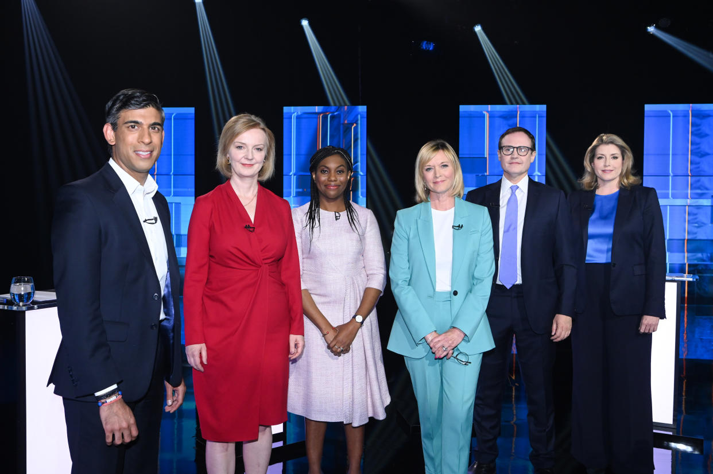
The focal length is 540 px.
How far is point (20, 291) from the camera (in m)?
2.50
